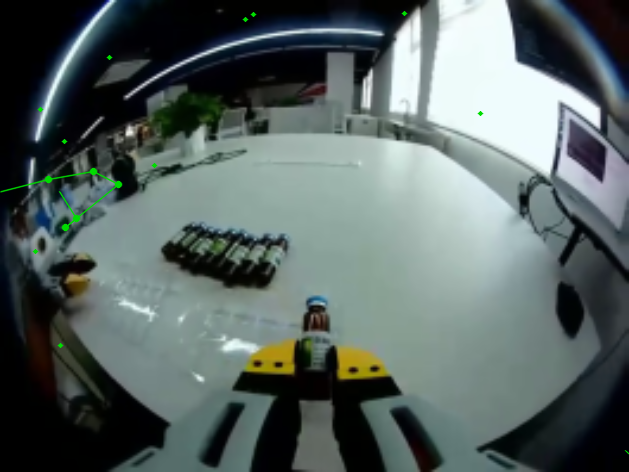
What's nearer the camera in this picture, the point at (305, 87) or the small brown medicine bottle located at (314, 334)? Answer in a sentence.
Weighing the point at (305, 87) against the small brown medicine bottle located at (314, 334) for camera distance, the nearer is the small brown medicine bottle located at (314, 334).

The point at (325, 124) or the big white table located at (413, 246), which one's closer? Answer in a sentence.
Weighing the big white table located at (413, 246) against the point at (325, 124) for camera distance, the nearer is the big white table located at (413, 246).

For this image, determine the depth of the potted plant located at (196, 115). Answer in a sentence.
The depth at the potted plant located at (196, 115) is 0.645 m.

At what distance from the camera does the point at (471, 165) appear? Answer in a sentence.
Measured from the camera, the point at (471, 165) is 1.142 m away.

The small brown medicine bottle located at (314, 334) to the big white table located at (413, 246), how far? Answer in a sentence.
A string stretched from the small brown medicine bottle located at (314, 334) to the big white table located at (413, 246) would measure 0.198 m.

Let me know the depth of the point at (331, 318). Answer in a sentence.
The depth at the point at (331, 318) is 0.173 m.

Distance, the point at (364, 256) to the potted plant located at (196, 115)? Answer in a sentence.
The point at (364, 256) and the potted plant located at (196, 115) are 0.916 m apart.

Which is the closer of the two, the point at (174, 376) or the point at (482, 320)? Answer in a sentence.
The point at (174, 376) and the point at (482, 320) differ in depth, and the closer of them is the point at (174, 376).

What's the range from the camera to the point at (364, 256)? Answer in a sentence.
Measured from the camera, the point at (364, 256) is 0.239 m away.

